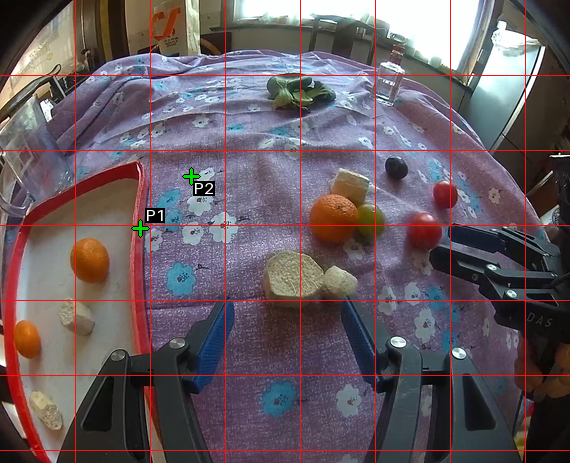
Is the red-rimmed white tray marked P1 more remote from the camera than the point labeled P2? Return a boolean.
False
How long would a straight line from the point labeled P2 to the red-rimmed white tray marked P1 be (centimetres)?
They're about 7.9 cm apart.
